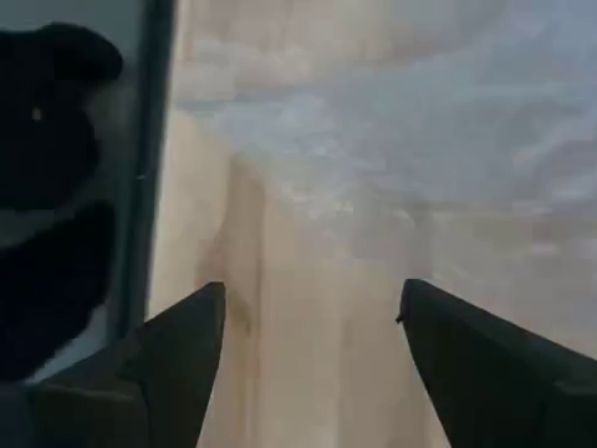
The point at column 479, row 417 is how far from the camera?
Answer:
about 3.0 in
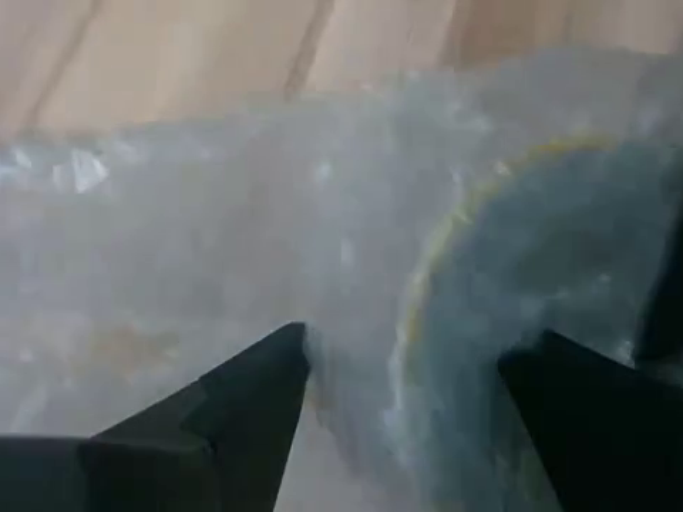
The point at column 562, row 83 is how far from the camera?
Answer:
about 6.9 in
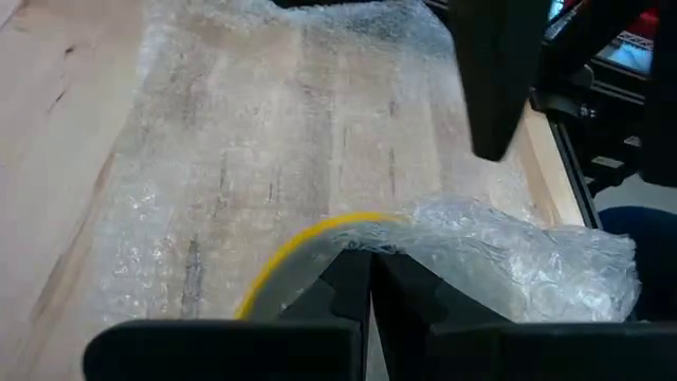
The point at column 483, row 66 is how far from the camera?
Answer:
about 3.6 in
